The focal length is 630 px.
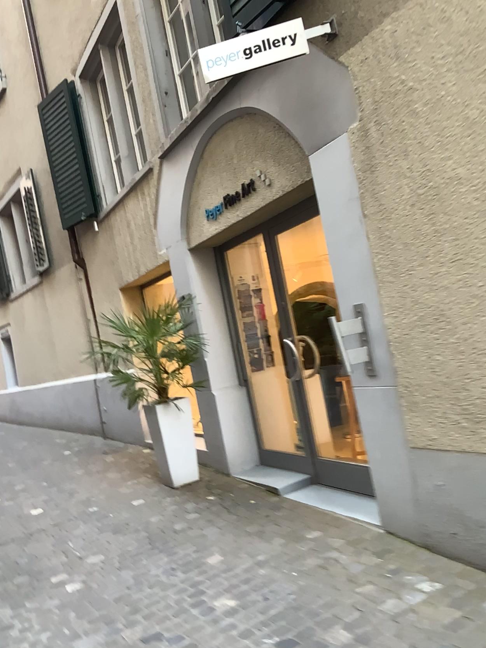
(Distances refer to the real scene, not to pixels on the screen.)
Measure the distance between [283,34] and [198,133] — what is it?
1.73 meters

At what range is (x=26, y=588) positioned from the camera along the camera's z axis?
358cm

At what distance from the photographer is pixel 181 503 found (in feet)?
15.5

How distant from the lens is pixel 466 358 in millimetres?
2789

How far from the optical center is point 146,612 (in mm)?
3029

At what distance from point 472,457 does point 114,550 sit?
2306mm

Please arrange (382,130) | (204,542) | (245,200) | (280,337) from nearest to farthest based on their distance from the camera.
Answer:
(382,130) → (204,542) → (245,200) → (280,337)

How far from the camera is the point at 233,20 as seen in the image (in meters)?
3.67

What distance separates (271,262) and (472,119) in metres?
2.25

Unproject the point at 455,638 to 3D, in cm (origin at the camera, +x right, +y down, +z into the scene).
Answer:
(81, 120, 240)

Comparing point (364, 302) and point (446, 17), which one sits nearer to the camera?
point (446, 17)

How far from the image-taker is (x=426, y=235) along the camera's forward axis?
9.44 ft

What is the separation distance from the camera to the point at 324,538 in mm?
3549

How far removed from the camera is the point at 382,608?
8.83ft

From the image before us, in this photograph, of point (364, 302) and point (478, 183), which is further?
point (364, 302)

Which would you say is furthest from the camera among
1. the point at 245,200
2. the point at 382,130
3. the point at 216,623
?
the point at 245,200

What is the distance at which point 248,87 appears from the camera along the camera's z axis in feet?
13.4

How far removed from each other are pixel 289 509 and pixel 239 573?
962 millimetres

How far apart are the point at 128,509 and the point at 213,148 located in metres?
2.84

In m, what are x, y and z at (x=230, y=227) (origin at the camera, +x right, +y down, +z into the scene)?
(-0.09, -0.70, 4.55)

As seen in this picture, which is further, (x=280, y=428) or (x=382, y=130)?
(x=280, y=428)

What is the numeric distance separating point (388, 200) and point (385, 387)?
981 millimetres

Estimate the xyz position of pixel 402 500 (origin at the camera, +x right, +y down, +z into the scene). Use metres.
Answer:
(0.85, 0.94, 3.32)
